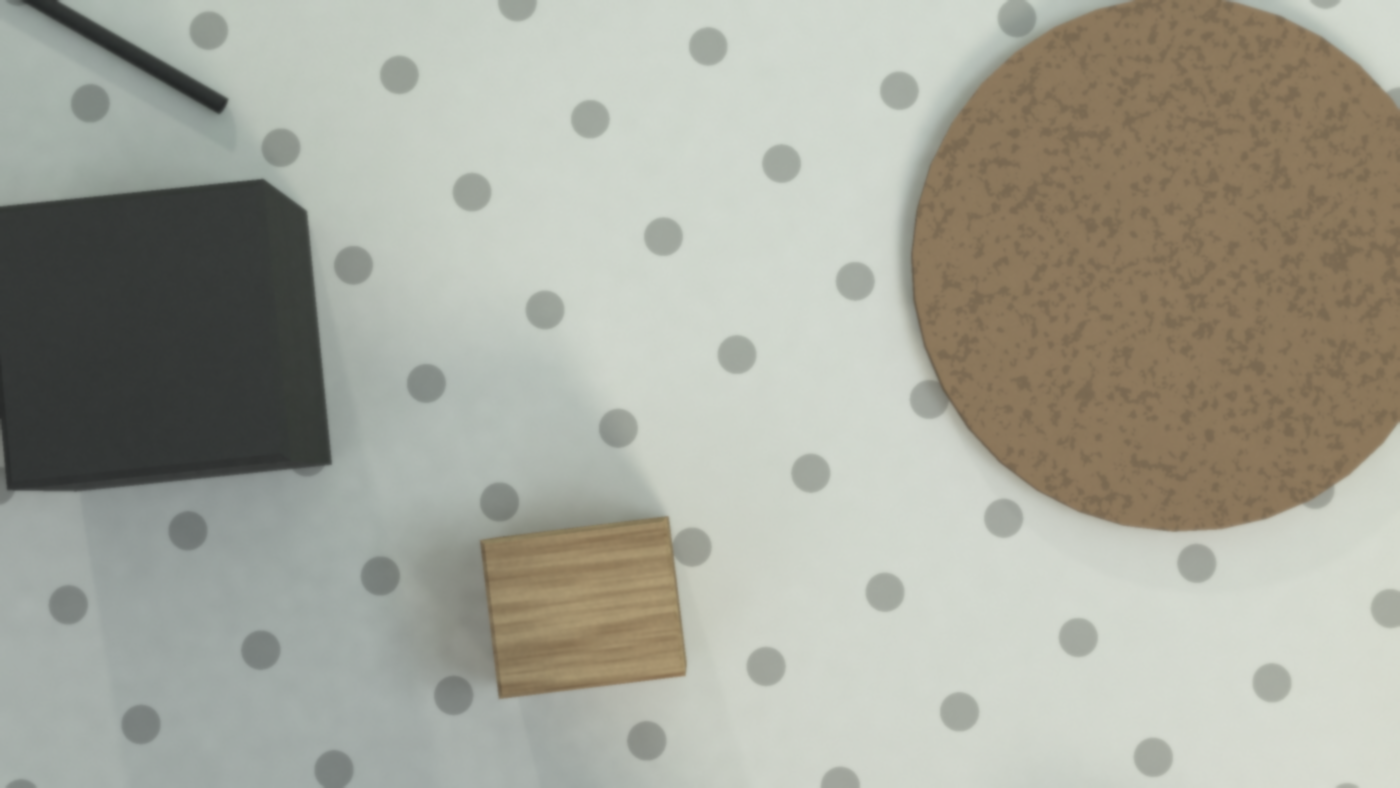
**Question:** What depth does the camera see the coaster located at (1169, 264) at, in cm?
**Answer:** Roughly 38.9 cm.

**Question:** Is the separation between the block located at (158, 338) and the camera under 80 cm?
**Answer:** Yes.

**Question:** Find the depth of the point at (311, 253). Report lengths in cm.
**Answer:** About 39.2 cm from the camera.

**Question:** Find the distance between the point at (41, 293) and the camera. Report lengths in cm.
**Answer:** Approximately 35.1 cm.

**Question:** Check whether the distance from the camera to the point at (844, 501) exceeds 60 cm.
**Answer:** No.

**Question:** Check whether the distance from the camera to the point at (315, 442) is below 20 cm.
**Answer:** No.

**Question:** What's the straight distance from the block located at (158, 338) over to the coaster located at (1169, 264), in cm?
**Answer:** Around 16.0 cm.

